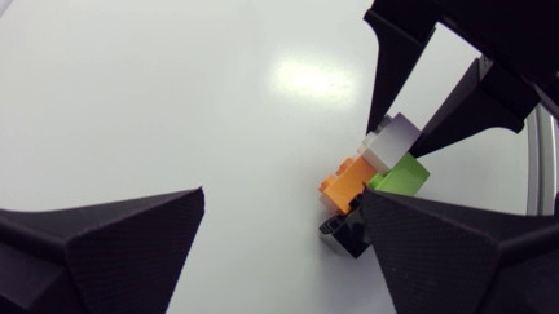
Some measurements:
- farther from viewpoint pixel 215,270 vs the black brick seen at 340,225: pixel 215,270
- pixel 76,191 camera depth: 22.2 centimeters
- shallower of pixel 92,277 and pixel 181,105: pixel 92,277
- est. distance pixel 444,44 to the black brick seen at 340,225: 21.9 centimeters
- pixel 447,197 distance from lens: 20.6 centimeters
- distance from camera to pixel 444,44: 24.9 centimeters
